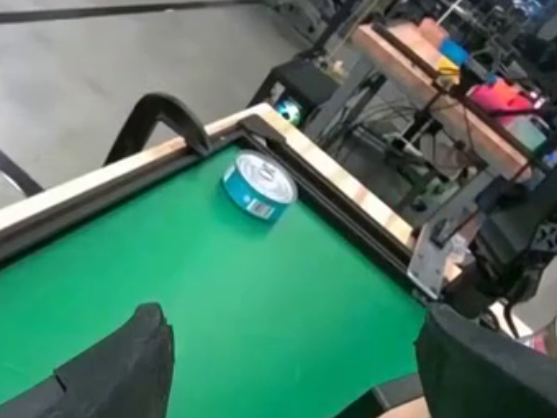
Say whether pixel (508,131) sits closer to the lens than pixel (259,336) does. True or false? false
In this picture, how far from the camera is pixel (256,41) (m)? Tell me briefly. 3.88 m from the camera.
how far away is pixel (489,181) from the camera in this shot
Give it in m. Answer in a sentence. The camera is 1.95 m from pixel (489,181).
Along the optical axis, what's the offset from pixel (259,120) to pixel (510,163) (m)? Tell me briefly. Roughly 1.09 m farther from the camera.
Given 3.7 m, is pixel (289,25) nearer the camera than that? True or false? false
Find the distance between pixel (289,25) and pixel (256,41). Give it in m. Tell me briefly. Best guess: 0.98 m.
